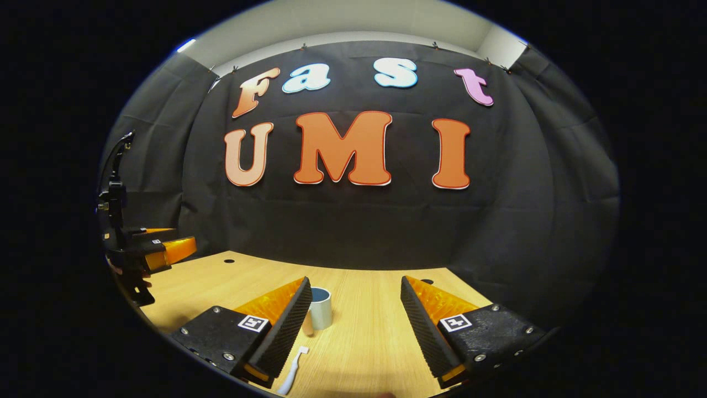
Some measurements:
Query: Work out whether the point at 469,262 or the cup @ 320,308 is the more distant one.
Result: The point at 469,262
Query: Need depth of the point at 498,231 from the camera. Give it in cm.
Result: Approximately 55.5 centimeters
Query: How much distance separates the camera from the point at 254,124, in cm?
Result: Approximately 61.0 centimeters
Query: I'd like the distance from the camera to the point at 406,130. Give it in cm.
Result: Approximately 53.9 centimeters
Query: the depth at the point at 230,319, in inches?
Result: Approximately 2.5 inches
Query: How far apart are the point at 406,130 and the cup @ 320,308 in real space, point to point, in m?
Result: Approximately 0.634 meters
